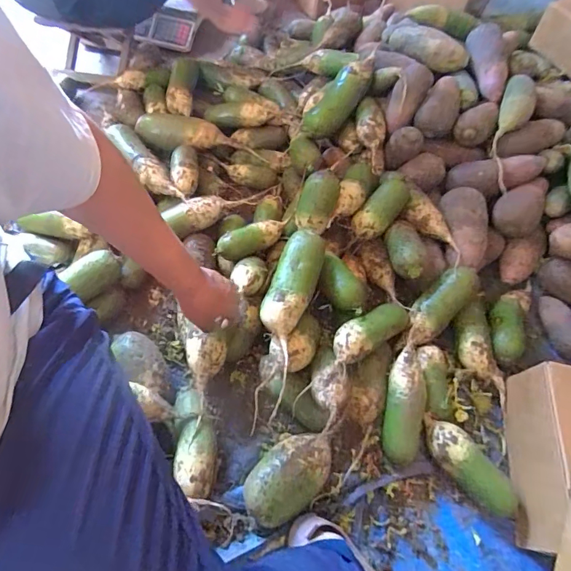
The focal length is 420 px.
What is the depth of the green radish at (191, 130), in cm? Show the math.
Edges: (135, 132), (222, 132)
Real span ≈ 20.1 cm
Apparent span = 222 − 135 = 87 px
Distance from the camera = focal length × real span ÷ apparent span = 420 × 20.1 ÷ 87 = 97.0 cm
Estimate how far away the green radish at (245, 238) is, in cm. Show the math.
Edges: (215, 253), (283, 226)
Real span ≈ 13.8 cm
Apparent span = √((283 − 215)² + (253 − 226)²) = 73 px
Distance from the camera = focal length × real span ÷ apparent span = 420 × 13.8 ÷ 73 = 79.4 cm
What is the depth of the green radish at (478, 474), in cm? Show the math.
Edges: (426, 421), (515, 515)
Real span ≈ 19.0 cm
Apparent span = √((515 − 426)² + (515 − 421)²) = 129 px
Distance from the camera = focal length × real span ÷ apparent span = 420 × 19.0 ÷ 129 = 61.9 cm
